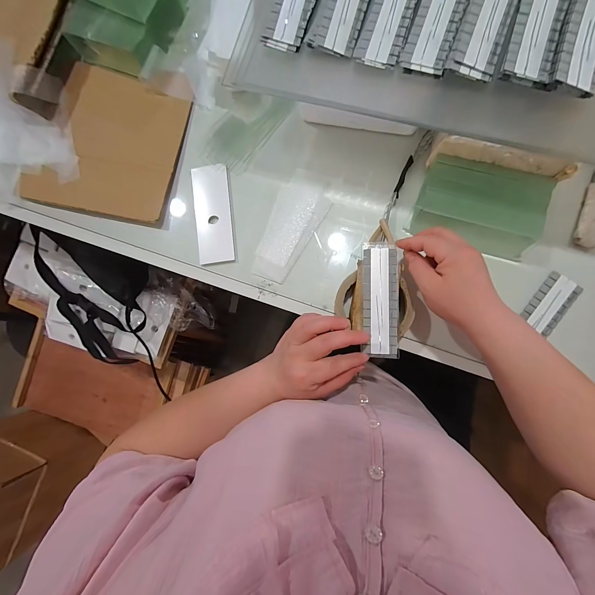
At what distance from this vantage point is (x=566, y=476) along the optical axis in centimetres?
25.1

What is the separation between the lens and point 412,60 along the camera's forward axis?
0.274 meters

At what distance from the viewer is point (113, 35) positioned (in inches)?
16.03

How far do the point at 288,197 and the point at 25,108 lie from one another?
1.428 feet

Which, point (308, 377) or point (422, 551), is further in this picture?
point (308, 377)

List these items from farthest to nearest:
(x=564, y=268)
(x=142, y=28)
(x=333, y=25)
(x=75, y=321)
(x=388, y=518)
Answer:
1. (x=75, y=321)
2. (x=142, y=28)
3. (x=564, y=268)
4. (x=333, y=25)
5. (x=388, y=518)

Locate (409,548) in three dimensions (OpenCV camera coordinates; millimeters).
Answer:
(79, 179, 199)

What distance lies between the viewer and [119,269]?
57.7cm

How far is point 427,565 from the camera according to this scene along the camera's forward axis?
0.616ft

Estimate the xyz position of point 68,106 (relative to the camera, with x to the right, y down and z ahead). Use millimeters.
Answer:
(-373, -311, 454)

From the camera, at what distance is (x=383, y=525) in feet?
0.701

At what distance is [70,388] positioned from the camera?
35.50 inches

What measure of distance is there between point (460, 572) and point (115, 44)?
2.286ft

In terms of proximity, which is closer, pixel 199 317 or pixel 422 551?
pixel 422 551

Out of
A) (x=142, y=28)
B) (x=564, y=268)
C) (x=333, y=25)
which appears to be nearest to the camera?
(x=333, y=25)

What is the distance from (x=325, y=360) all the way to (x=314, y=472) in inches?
4.19

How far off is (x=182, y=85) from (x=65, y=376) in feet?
3.119

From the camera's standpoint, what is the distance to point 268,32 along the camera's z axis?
293 millimetres

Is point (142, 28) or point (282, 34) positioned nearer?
point (282, 34)

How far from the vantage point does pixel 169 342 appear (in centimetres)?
67.8

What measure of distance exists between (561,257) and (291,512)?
0.426m

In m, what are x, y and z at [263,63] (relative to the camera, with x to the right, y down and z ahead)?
(-0.037, -0.254, 0.302)

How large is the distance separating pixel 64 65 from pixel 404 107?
1.780 feet
